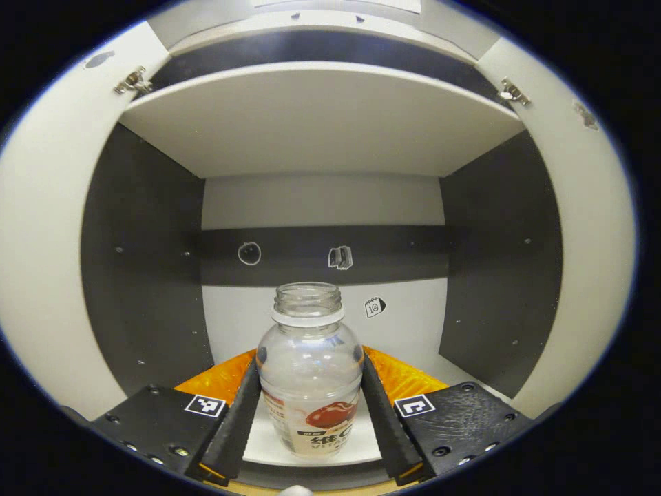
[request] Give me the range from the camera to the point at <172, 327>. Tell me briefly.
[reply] The camera sees the point at <172, 327> at a depth of 23.8 cm.
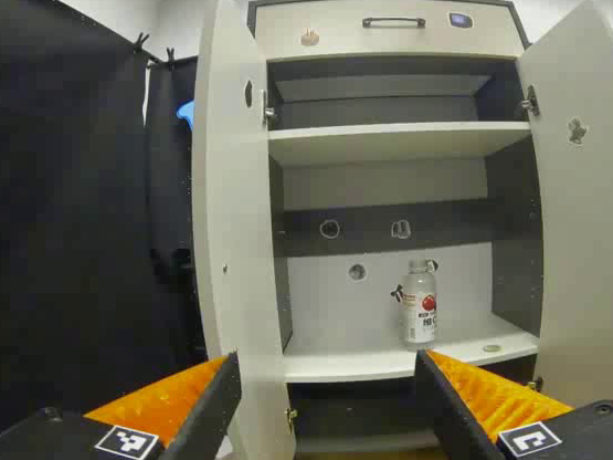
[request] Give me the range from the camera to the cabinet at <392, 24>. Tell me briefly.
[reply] The camera sees the cabinet at <392, 24> at a depth of 49.7 cm.
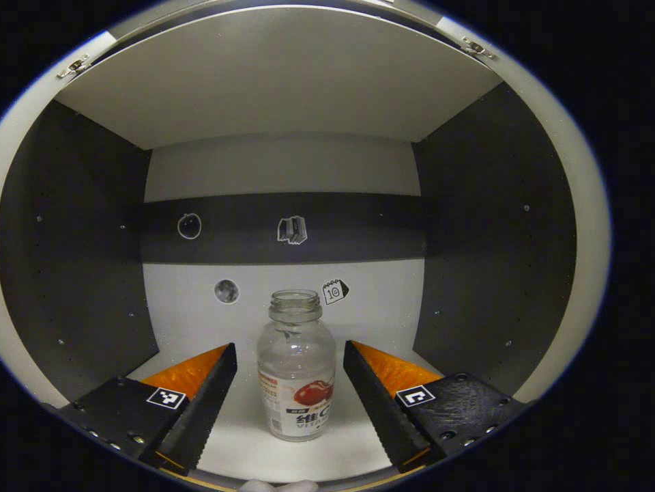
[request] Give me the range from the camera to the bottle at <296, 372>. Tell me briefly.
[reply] The camera sees the bottle at <296, 372> at a depth of 12.3 cm.
